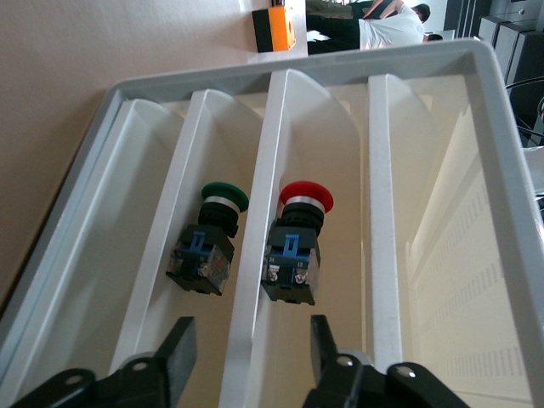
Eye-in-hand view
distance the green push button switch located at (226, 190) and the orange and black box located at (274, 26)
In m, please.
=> 0.524
